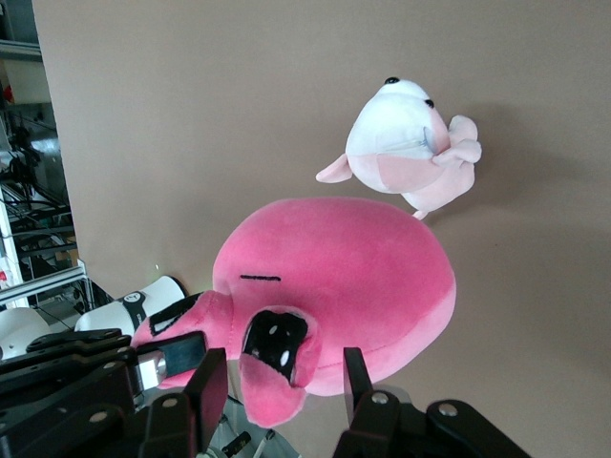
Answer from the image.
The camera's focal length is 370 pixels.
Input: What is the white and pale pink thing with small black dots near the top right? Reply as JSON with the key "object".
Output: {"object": "plush toy"}
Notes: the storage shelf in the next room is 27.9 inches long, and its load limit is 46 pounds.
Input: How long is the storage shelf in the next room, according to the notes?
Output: The notes say the storage shelf is 27.9 inches long.
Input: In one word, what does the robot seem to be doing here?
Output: Grasping
Input: Distance to pixel x=204, y=197 exceeds distance to pixel x=530, y=403 by how much, in inches?
Output: about 13.0 inches
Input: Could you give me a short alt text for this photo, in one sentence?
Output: Two plush toys, one bright pink and one white and pale pink, lie on a plain beige surface near a black robot gripper.
